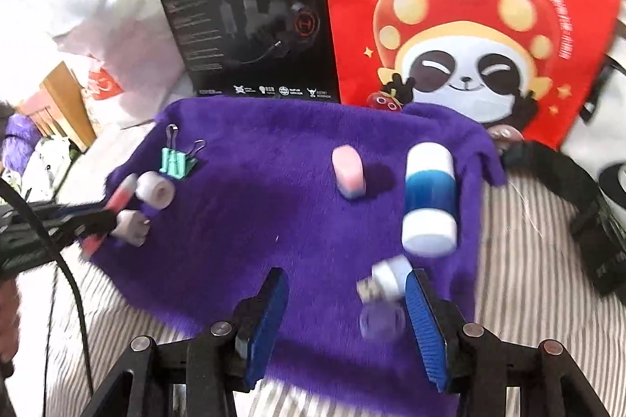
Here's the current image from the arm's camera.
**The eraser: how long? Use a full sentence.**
The true length of the eraser, not its pixel size, is 3.9 cm.

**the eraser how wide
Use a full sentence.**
The eraser is approximately 2.1 cm in width.

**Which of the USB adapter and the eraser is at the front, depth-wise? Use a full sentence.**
Between the USB adapter and the eraser, the one more in the foreground is the USB adapter.

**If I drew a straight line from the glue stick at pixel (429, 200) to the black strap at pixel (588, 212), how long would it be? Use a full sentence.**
The 3D distance between the glue stick and the black strap comes to 14.1 cm.

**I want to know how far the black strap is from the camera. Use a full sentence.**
Seen from the camera, the black strap lies at a depth of 16.4 cm.

